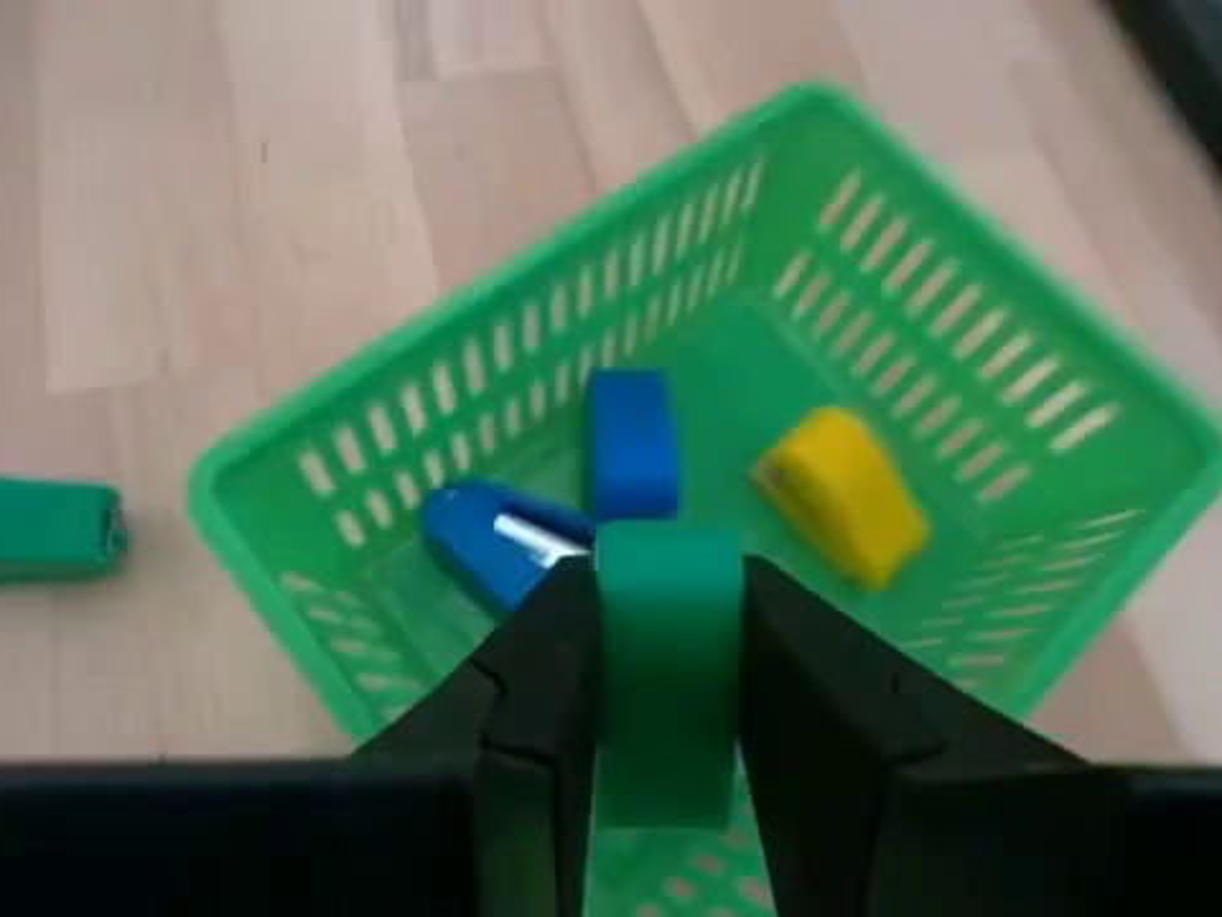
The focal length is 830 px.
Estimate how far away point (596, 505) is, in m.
0.17
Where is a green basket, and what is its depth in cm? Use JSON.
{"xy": [785, 271], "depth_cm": 20.3}
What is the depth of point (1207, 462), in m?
0.14
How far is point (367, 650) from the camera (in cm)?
14.9
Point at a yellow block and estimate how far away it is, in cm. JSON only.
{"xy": [826, 472], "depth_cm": 17.2}
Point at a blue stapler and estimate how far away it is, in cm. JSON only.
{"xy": [502, 533], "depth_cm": 16.7}
